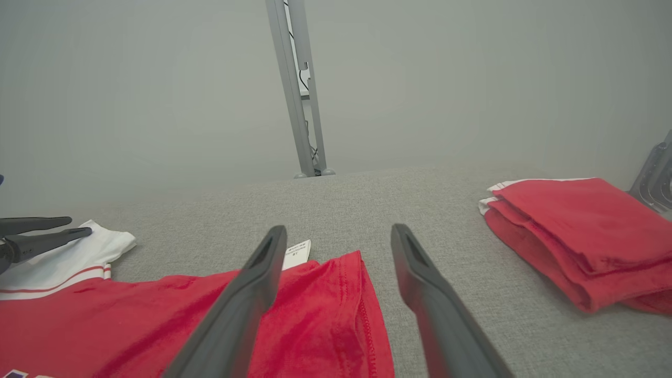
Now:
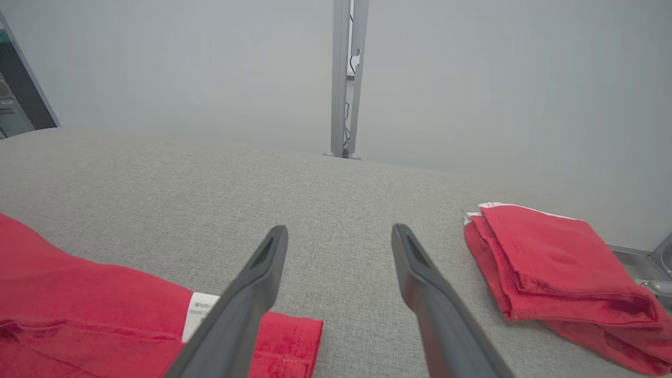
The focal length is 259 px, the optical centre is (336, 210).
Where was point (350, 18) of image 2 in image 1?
[290, 34]
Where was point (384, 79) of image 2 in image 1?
[339, 88]
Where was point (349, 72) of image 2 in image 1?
[303, 92]
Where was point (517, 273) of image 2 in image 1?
[582, 255]
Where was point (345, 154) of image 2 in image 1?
[317, 172]
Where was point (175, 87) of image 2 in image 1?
[115, 145]
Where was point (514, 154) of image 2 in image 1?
[483, 132]
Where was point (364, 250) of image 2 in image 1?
[390, 275]
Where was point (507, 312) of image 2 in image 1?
[583, 303]
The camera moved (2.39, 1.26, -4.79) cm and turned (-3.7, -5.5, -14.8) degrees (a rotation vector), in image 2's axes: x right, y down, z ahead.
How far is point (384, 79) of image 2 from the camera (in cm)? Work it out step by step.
Match in image 1: (339, 88)
Lens distortion: small
With the camera's turn undone = (339, 88) rotated by (3.7, 5.5, 14.8) degrees = (399, 74)
Shift in x = 399 - 384 = 15 px
Pixels from centre = 399 - 336 = 63 px
Depth = (focal length · move right - pixels from centre · move ahead) / shift = (259 · 2.39 - 63 · (-4.79)) / 15 = (619.01 - (-301.77)) / 15 = 920.78 / 15 = 61.4 cm
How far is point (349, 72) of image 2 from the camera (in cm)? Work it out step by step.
Match in image 1: (303, 92)
Lens distortion: small
With the camera's turn undone = (303, 92) rotated by (3.7, 5.5, 14.8) degrees = (361, 70)
Shift in x = 361 - 349 = 12 px
Pixels from centre = 361 - 336 = 25 px
Depth = (focal length · move right - pixels from centre · move ahead) / shift = (259 · 2.39 - 25 · (-4.79)) / 12 = (619.01 - (-119.75)) / 12 = 738.76 / 12 = 61.6 cm
